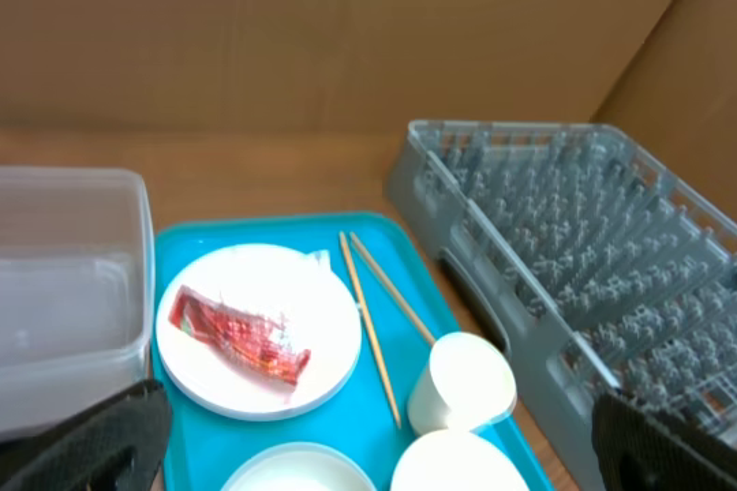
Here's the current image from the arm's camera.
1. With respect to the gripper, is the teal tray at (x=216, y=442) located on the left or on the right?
left
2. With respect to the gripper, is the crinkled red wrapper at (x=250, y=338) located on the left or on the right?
left
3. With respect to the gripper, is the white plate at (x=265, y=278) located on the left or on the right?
left
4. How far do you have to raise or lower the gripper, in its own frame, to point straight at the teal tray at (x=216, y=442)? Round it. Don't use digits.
twenty-two centimetres down
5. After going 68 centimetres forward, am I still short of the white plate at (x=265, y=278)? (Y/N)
N
